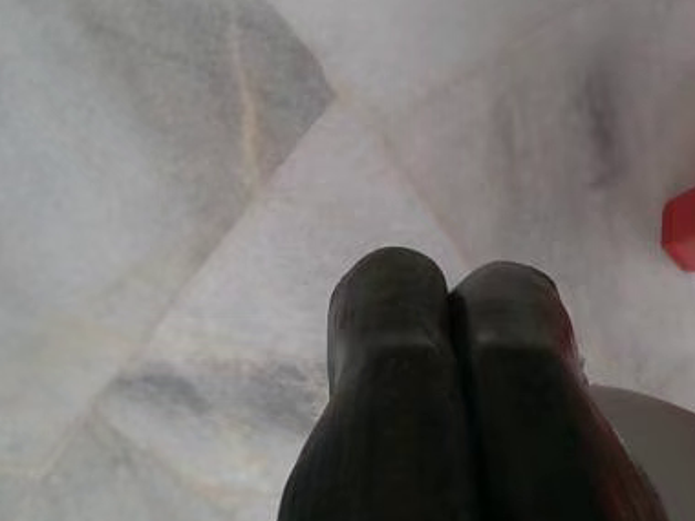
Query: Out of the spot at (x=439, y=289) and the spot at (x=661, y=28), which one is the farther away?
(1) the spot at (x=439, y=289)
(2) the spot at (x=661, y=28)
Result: 2
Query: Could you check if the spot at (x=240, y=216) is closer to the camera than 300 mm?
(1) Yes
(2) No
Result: 2
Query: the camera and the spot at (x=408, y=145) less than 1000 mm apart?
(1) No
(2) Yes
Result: 2
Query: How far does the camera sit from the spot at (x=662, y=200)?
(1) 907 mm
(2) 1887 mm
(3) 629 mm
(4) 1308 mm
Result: 3
